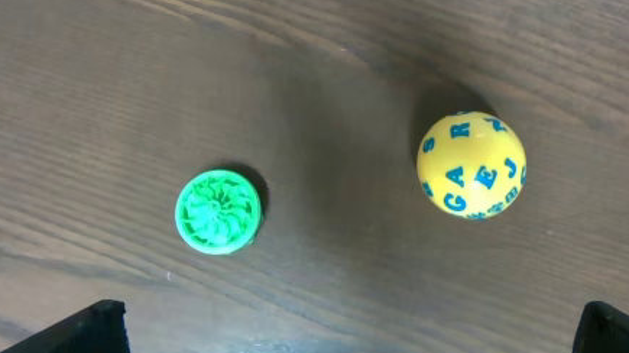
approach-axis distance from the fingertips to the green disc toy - 0.17 m.
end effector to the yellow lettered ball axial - 0.16 m.
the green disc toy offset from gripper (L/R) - Left: 0.08 m.
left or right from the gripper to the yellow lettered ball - Right.
